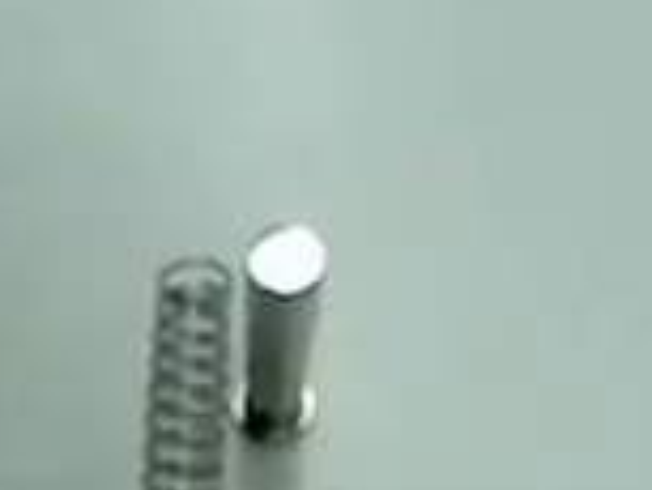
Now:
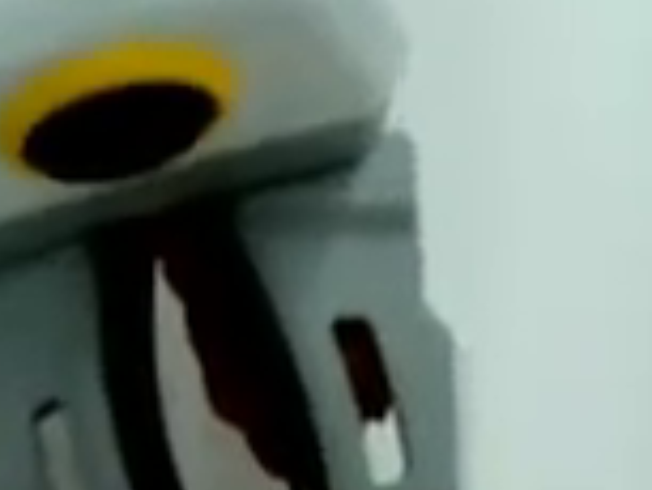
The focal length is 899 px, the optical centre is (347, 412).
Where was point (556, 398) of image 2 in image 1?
[10, 12]
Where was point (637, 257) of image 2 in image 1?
out of view
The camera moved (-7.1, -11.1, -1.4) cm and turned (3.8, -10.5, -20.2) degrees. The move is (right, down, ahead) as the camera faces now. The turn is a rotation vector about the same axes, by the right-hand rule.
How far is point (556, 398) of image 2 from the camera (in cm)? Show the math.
In image 1: (10, 12)
Lens distortion: too large to triangulate
Estimated depth: about 25.2 cm
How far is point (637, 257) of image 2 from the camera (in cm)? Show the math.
In image 1: out of view, so can't triangulate
Estimated depth: about 27.7 cm
